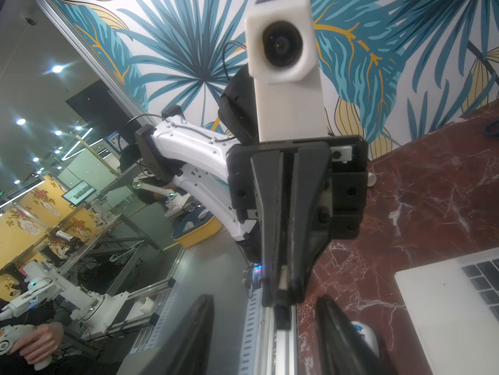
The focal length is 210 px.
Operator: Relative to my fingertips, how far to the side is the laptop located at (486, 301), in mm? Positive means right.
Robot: +303
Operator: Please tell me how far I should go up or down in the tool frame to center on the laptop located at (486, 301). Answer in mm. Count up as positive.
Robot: -171
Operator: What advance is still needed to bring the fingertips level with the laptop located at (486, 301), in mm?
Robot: 129
